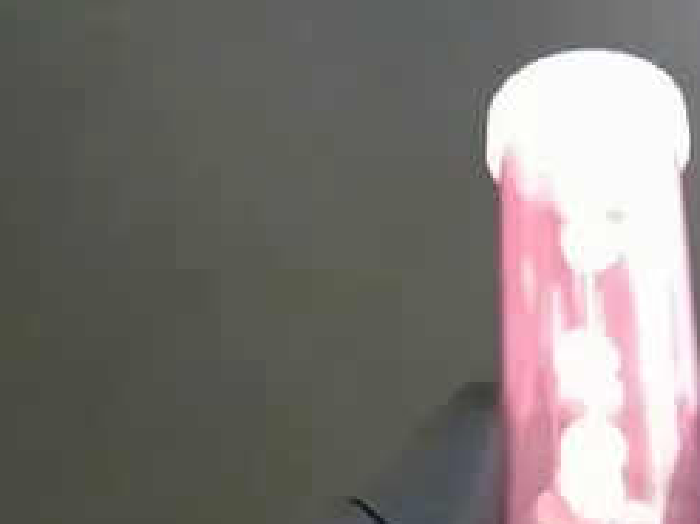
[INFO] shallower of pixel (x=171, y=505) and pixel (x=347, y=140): Pixel (x=171, y=505).
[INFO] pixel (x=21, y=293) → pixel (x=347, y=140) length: 7.8 centimetres.
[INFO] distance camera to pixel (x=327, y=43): 24.0 centimetres.
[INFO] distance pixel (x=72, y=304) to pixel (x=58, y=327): 0.6 centimetres.
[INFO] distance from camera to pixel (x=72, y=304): 21.3 centimetres.
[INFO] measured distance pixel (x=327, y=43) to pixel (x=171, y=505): 11.7 centimetres.
